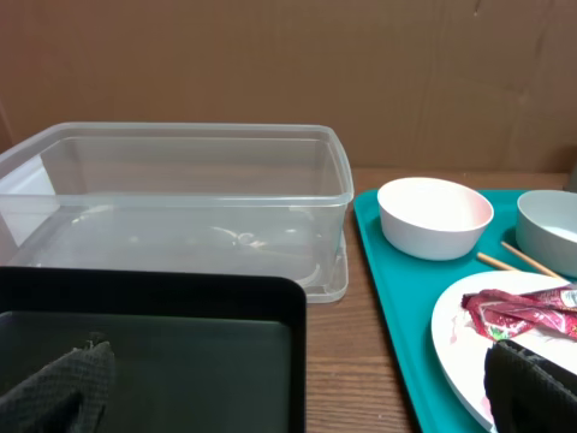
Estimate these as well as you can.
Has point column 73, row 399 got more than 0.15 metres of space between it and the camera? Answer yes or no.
no
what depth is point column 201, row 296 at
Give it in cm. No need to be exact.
32
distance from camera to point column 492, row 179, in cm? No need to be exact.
58
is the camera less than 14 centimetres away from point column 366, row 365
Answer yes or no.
no
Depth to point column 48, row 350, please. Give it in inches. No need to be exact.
12
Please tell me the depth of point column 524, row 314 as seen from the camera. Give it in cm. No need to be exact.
28
